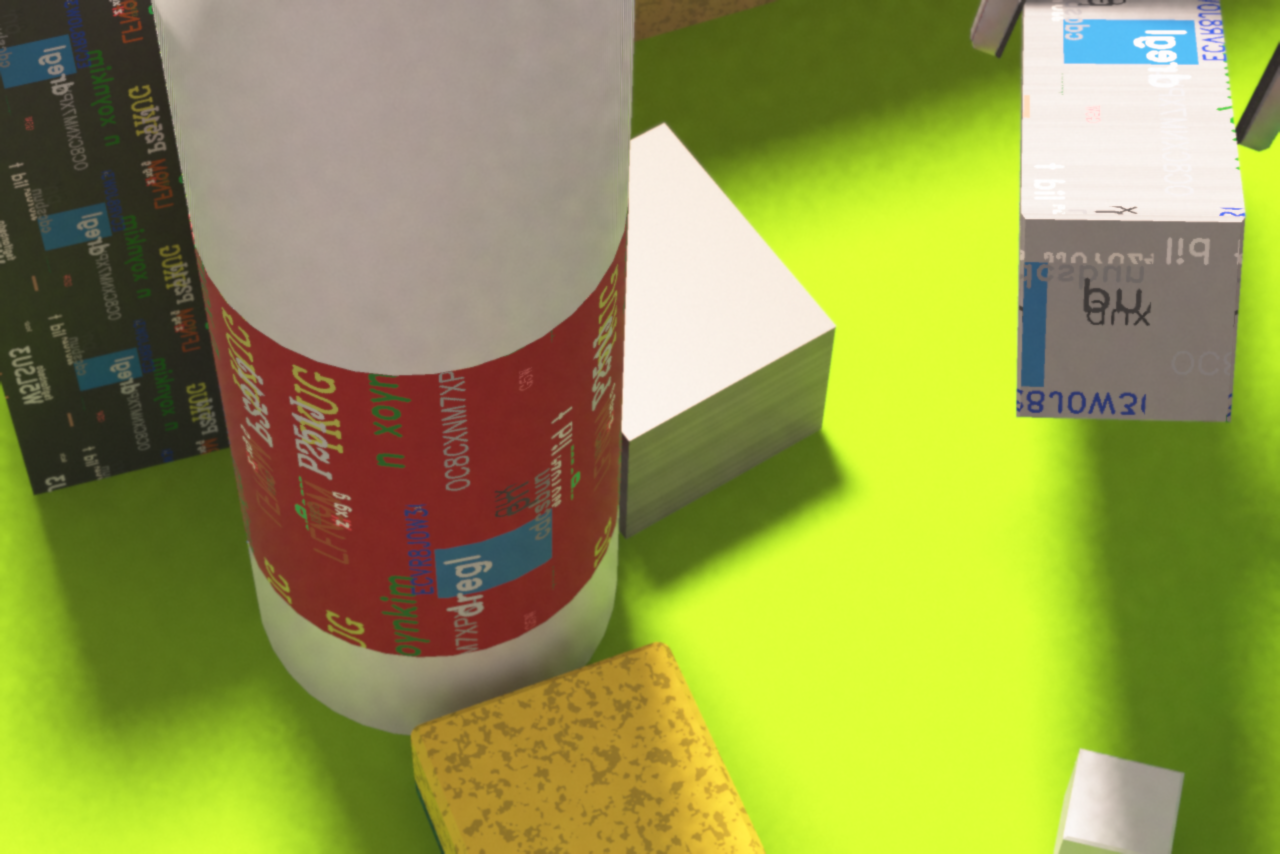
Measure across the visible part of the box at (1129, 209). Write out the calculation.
Real size ≈ 4.2 cm
Endpoints: (1019, 208), (1244, 211)
Size in pixels = sqrt((1244 - 1019)^2 + (211 - 208)^2) = 225 px
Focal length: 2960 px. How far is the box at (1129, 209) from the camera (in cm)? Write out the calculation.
Depth = focal length * real size / size in pixels = 2960 * 4.2 / 225 = 55.3 cm
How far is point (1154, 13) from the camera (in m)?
0.635
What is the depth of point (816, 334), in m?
0.710
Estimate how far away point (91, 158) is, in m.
0.633
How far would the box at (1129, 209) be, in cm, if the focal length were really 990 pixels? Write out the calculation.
Depth = focal length * real size / size in pixels = 990 * 4.2 / 225 = 18.5 cm
